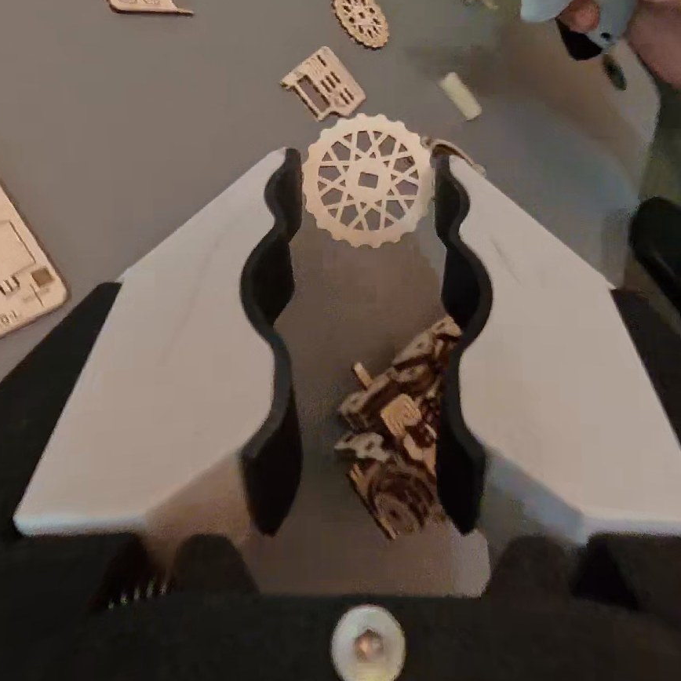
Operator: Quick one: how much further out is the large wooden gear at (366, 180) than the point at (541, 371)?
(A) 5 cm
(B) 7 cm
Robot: (B) 7 cm
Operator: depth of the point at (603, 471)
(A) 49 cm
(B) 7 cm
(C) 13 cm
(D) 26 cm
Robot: (B) 7 cm
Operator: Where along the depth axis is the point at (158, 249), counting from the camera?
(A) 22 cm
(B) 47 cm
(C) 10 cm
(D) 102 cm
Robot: (C) 10 cm
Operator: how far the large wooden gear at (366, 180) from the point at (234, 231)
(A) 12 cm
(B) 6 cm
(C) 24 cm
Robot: (B) 6 cm
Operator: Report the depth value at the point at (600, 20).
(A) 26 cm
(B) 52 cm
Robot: (A) 26 cm
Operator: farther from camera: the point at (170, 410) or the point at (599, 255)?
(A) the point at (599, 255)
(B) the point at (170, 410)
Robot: (A) the point at (599, 255)
